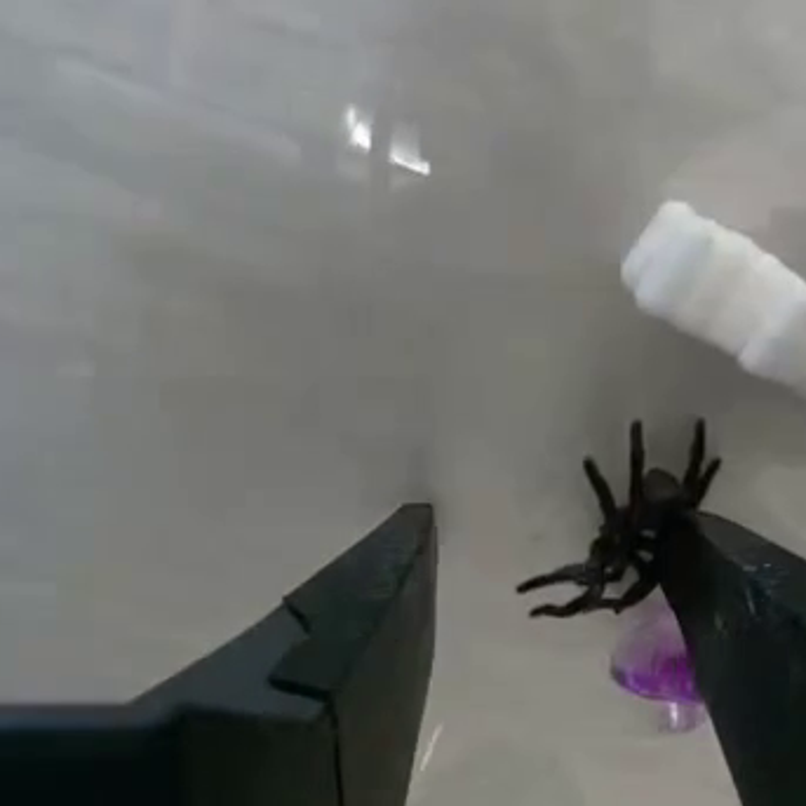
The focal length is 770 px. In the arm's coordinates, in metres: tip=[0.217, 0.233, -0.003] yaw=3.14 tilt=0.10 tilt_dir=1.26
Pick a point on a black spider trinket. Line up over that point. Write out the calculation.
Black spider trinket: at (623, 546)
Spot straight below the gripper: (576, 548)
Offset right in the picture ≈ 0.006 m
Offset up in the picture ≈ 0.001 m
Picture right, in the arm's axes = (cos(yaw), sin(yaw)) = (cos(3.14), sin(3.14)) = (-1.000, 0.002)
Picture up, in the arm's axes = (-sin(yaw), cos(yaw)) = (-0.002, -1.000)
Move = offset right * picture right + offset up * picture up = 0.006 * (-1.000, 0.002) + 0.001 * (-0.002, -1.000) = (-0.006, -0.001) m
Target = tip + move = (0.217, 0.233) + (-0.006, -0.001) = (0.211, 0.232) m
Length of the move = sqrt((-0.006)^2 + (-0.001)^2) = 0.006 m
Lined up before the move (within 0.02 m)? 0.006 < 0.02, so yes
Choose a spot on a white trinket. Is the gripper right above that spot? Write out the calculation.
White trinket: at (757, 299)
Spot straight below the gripper: (576, 548)
Offset right in the picture ≈ 0.017 m
Offset up in the picture ≈ 0.039 m
Picture right, in the arm's axes = (cos(yaw), sin(yaw)) = (cos(3.14), sin(3.14)) = (-1.000, 0.002)
Picture up, in the arm's axes = (-sin(yaw), cos(yaw)) = (-0.002, -1.000)
Move = offset right * picture right + offset up * picture up = 0.017 * (-1.000, 0.002) + 0.039 * (-0.002, -1.000) = (-0.017, -0.039) m
Target = tip + move = (0.217, 0.233) + (-0.017, -0.039) = (0.200, 0.194) m
Length of the move = sqrt((-0.017)^2 + (-0.039)^2) = 0.043 m
Lined up (within 0.02 m)? 0.043 >= 0.02, so no
